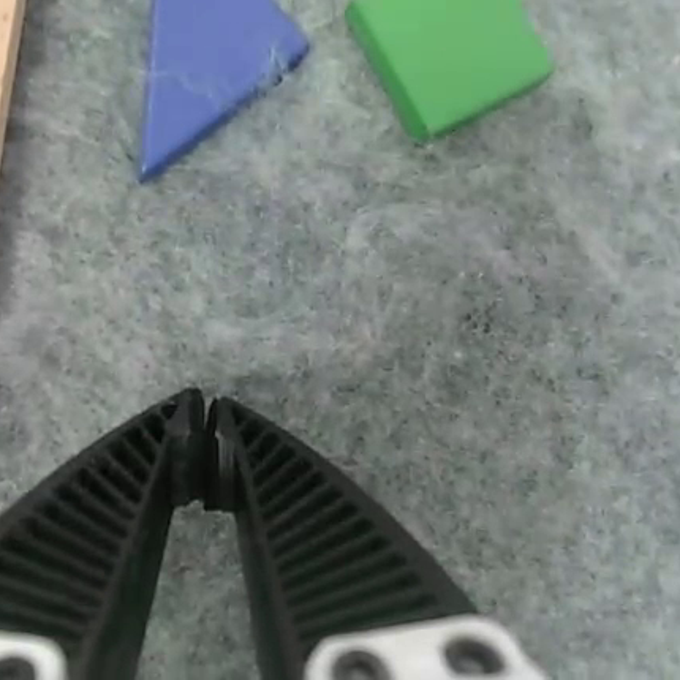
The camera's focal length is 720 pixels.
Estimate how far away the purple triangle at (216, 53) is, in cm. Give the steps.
Actual size ≈ 3.4 cm
Edges: (148, 49), (300, 60)
Size in pixels = sqrt((300 - 148)^2 + (60 - 49)^2) = 152 px
Distance from the camera = focal length * actual size / size in pixels = 720 * 3.4 / 152 = 16.1 cm
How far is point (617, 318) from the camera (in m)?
0.171
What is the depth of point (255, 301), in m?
0.155
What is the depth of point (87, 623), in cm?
8.2
